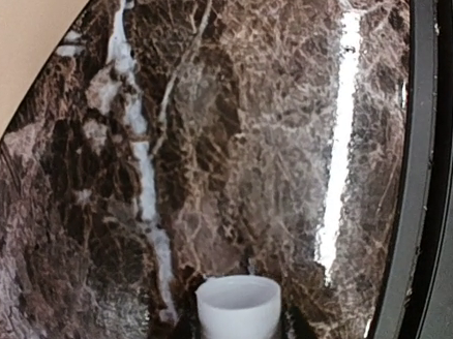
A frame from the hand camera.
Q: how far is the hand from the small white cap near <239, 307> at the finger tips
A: 2.2 centimetres
